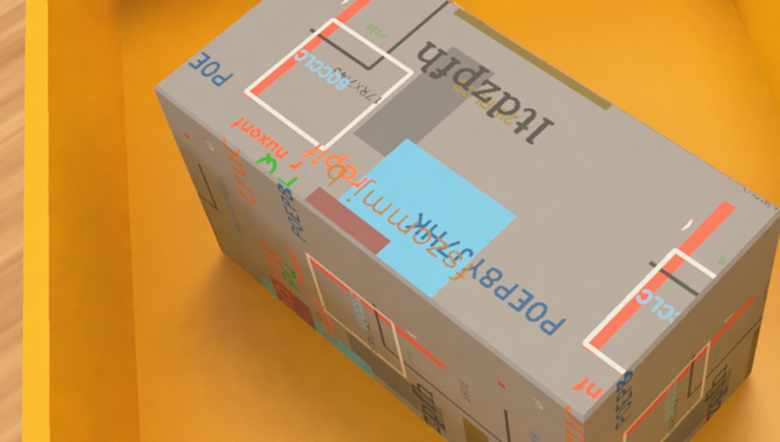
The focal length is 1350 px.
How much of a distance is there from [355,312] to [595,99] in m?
0.08

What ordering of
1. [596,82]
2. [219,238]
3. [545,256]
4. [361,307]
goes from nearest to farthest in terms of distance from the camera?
1. [545,256]
2. [361,307]
3. [219,238]
4. [596,82]

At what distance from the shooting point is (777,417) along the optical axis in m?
0.33

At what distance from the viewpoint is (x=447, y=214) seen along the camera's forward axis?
291mm

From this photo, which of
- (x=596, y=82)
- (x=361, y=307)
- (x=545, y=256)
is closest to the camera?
(x=545, y=256)

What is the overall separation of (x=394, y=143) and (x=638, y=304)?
0.07 m

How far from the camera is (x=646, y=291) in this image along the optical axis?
27.5cm

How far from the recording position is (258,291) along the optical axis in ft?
1.23

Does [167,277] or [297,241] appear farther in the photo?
[167,277]

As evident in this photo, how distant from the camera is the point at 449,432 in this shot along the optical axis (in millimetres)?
335

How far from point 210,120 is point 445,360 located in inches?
3.07

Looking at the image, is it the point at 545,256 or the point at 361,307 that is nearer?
the point at 545,256

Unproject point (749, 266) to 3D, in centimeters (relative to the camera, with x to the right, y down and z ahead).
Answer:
(7.6, 1.0, 28.6)

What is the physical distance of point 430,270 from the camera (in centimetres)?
28.4

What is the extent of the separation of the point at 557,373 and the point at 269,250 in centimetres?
10.3

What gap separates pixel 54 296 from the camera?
11.76 inches

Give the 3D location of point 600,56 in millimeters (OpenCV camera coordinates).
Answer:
(63, -49, 406)

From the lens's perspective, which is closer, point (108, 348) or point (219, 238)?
point (108, 348)

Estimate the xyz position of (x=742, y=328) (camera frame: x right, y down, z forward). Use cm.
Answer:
(8.1, 2.5, 31.0)

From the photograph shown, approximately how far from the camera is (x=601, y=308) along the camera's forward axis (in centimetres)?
27.4

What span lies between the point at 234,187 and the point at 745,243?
12.3 centimetres

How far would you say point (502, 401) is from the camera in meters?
0.29

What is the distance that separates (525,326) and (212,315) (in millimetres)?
124
